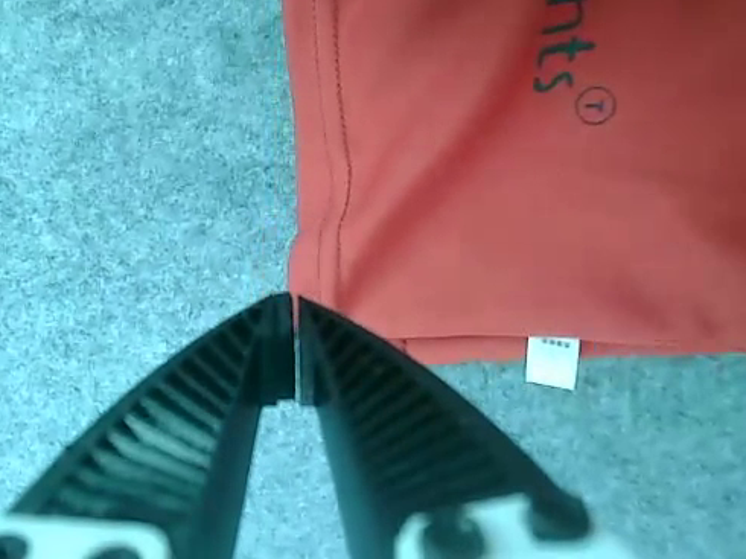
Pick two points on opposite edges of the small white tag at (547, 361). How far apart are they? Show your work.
Real size ≈ 1.6 cm
Edges: (527, 360), (577, 364)
Apparent size = √((577 − 527)² + (364 − 360)²) = 50 px
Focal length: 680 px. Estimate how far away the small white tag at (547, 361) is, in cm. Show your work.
Distance = focal length × real size ÷ apparent size = 680 × 1.6 ÷ 50 = 21.8 cm
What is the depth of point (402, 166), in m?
0.20
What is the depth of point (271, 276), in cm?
24.2
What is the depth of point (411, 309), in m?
0.21
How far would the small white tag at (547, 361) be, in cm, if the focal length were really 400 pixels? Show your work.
Distance = focal length × real size ÷ apparent size = 400 × 1.6 ÷ 50 = 12.8 cm
